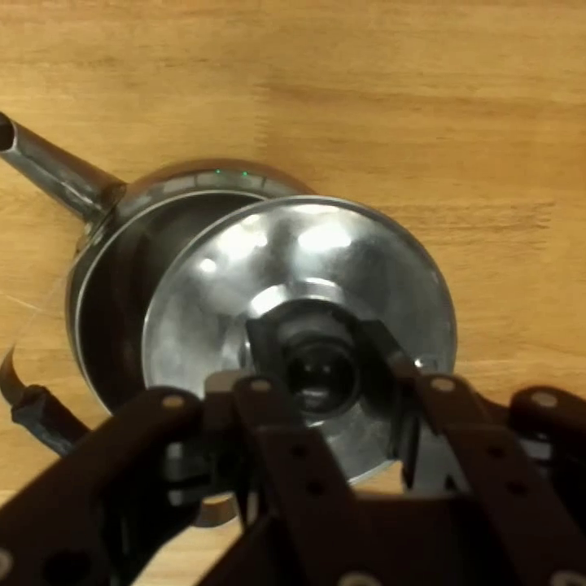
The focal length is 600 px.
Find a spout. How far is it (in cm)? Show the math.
Position in the image: (51, 165)
Edges: (33, 183), (56, 144)
Span in pixels = sqrt((56 - 33)^2 + (183 - 144)^2) = 45 px
True span ≈ 1.5 cm
Distance from the camera = focal length * true span / span in pixels = 600 * 1.5 / 45 = 20.0 cm
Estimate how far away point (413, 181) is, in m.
0.26
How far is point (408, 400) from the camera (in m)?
0.14
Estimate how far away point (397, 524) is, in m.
0.09
